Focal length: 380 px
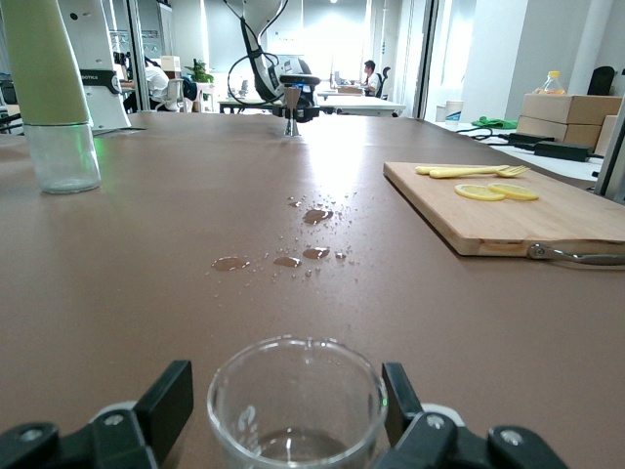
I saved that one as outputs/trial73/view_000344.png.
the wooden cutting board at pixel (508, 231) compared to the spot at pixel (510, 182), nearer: The wooden cutting board at pixel (508, 231).
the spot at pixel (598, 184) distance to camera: 51.4 centimetres.
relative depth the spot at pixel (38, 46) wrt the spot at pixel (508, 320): 17.6 centimetres.
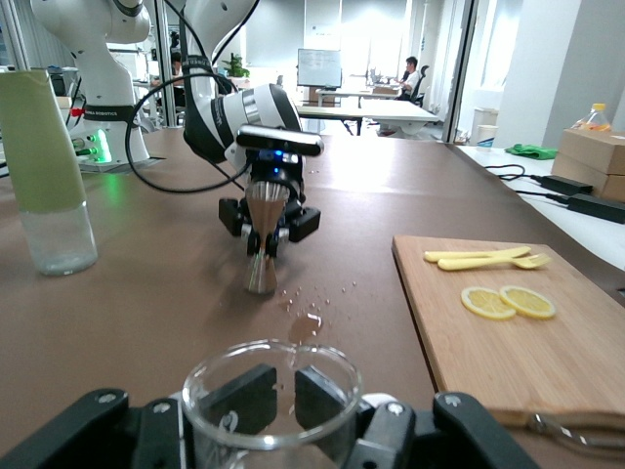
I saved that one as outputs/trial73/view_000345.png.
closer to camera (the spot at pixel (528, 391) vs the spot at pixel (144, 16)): The spot at pixel (528, 391).
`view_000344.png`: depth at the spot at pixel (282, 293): 26.7 centimetres.
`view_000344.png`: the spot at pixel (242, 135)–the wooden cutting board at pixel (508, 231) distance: 82.3 centimetres.
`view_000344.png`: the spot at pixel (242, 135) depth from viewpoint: 102.4 centimetres.
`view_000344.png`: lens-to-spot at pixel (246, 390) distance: 13.9 centimetres.
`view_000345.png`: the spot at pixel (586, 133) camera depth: 100.8 centimetres.
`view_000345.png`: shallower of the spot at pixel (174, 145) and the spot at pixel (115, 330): The spot at pixel (115, 330).
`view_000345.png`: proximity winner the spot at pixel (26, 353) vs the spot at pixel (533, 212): The spot at pixel (26, 353).
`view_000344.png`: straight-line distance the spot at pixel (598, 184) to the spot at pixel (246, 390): 57.4 centimetres.
